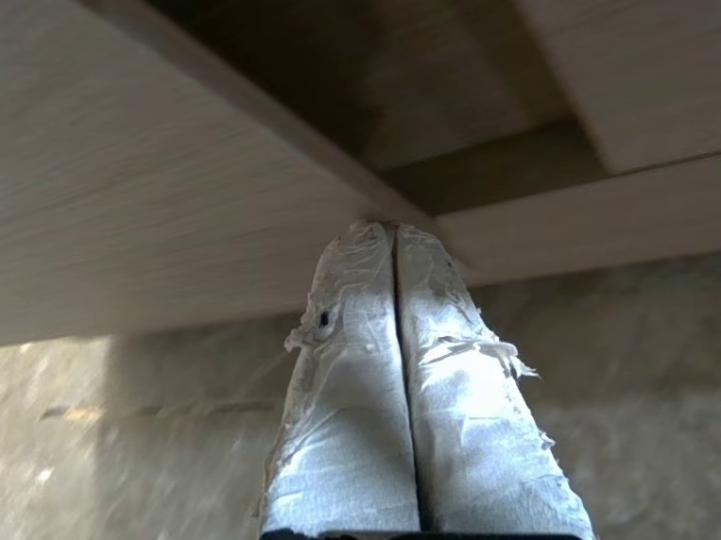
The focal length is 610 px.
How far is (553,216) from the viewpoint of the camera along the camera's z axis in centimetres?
20.0

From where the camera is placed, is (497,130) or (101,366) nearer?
(497,130)

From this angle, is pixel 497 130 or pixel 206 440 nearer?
pixel 497 130

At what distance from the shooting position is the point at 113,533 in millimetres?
334

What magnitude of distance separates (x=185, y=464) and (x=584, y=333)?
216 millimetres

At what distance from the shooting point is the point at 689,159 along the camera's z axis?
167mm

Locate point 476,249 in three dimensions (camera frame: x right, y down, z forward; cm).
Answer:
(4.3, -0.7, 22.7)

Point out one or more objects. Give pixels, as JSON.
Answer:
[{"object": "drawer", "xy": [14, 175]}]

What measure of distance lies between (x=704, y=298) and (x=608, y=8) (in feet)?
0.52

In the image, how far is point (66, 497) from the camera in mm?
359

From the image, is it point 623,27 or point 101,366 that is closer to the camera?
point 623,27

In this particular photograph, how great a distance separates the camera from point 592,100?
0.14 metres

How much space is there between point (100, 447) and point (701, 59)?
357 millimetres

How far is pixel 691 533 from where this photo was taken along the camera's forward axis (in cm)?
21.3

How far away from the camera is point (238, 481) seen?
12.12 inches

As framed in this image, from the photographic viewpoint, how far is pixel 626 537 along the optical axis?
0.731 feet

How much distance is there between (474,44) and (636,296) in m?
0.14

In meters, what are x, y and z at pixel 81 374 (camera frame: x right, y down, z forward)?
(-0.180, 0.068, 0.390)
